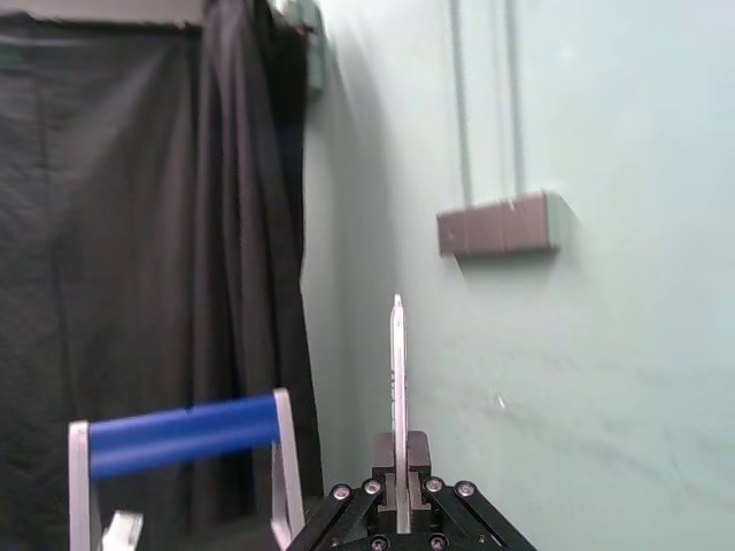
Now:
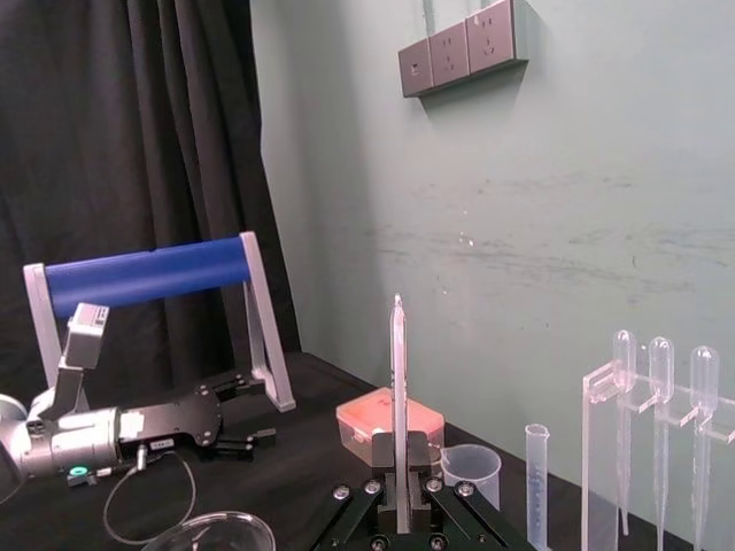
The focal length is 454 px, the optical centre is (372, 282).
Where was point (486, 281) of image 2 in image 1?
[516, 446]
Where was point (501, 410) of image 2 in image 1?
out of view
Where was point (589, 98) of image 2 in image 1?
[621, 292]
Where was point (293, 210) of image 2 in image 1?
[326, 332]
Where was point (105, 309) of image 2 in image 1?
[137, 521]
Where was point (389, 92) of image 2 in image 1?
[427, 243]
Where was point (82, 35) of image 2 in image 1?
[155, 174]
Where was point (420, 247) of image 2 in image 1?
[450, 396]
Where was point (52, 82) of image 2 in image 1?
[123, 212]
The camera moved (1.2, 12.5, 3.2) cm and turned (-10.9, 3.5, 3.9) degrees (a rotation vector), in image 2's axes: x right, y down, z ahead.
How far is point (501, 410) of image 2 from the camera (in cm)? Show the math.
Same point in image 1: out of view, so can't triangulate
Estimated depth ~ 90.5 cm
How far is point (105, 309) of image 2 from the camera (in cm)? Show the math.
Same point in image 1: (137, 521)
Lens distortion: small
Corrected for the turn = (137, 521) rotated by (10.9, -3.5, -3.9) degrees = (135, 440)
Disparity in y = 440 - 309 = 131 px
Pixels from centre = 440 - 282 = 158 px
Depth = (focal length * move down - pixels from centre * move ahead) / disparity = (454 * 12.5 - 158 * 3.2) / 131 = (5675 - 505.6) / 131 = 5169.4 / 131 = 39.5 cm
